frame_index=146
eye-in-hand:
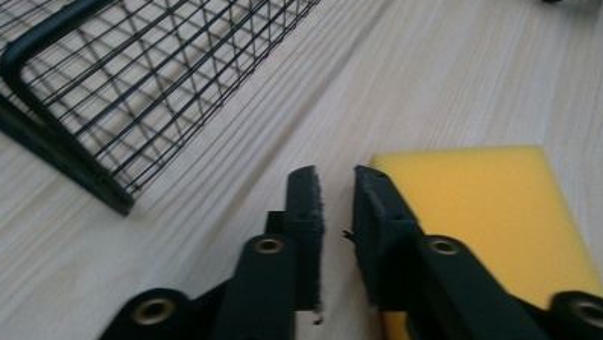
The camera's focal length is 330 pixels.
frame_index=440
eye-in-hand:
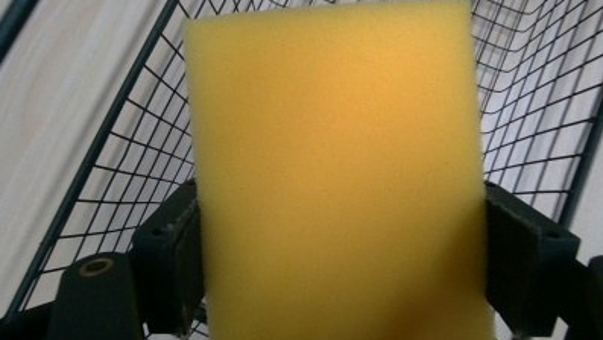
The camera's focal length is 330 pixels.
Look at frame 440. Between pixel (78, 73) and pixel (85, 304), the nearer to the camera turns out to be pixel (85, 304).
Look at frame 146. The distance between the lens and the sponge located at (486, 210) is 4.6 inches.
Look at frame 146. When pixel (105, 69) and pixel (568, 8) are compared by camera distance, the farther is pixel (568, 8).
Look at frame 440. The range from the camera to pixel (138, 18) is 7.6 inches.
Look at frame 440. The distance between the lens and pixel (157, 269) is 2.6 inches.
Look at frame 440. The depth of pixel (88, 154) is 4.3 inches.
